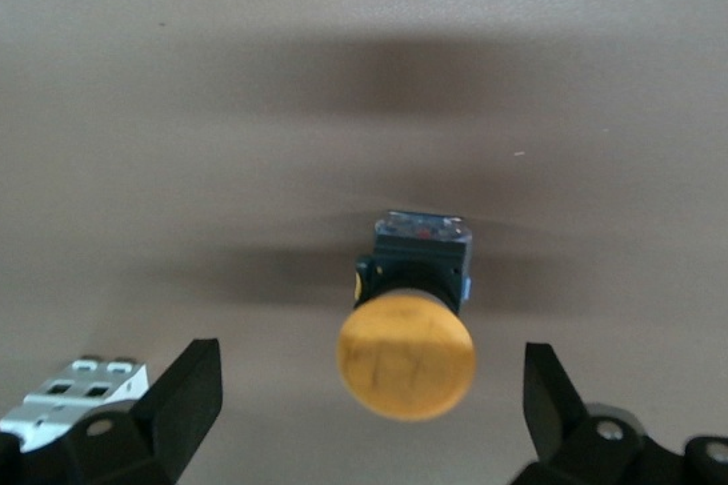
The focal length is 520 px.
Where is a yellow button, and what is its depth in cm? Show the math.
Pixel: (406, 356)
Edges: (338, 358), (475, 358)
Size in pixels = 475 − 338 = 137 px
Real size ≈ 3.7 cm
Depth = focal length × real size ÷ size in pixels = 520 × 3.7 ÷ 137 = 14.0 cm
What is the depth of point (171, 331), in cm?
23.3
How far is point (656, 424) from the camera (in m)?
0.229
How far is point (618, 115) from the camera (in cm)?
19.4
